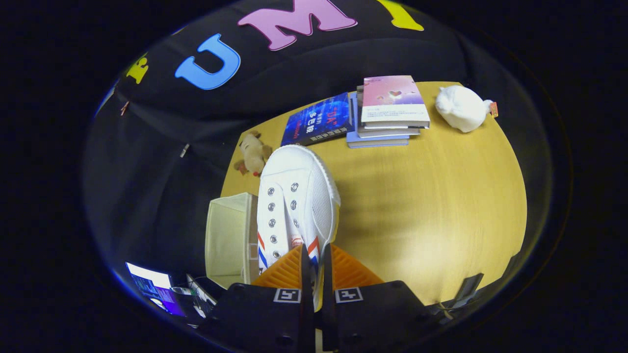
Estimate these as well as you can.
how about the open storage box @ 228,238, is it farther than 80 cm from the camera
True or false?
False.
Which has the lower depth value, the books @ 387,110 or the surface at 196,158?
The books @ 387,110, by the look of it.
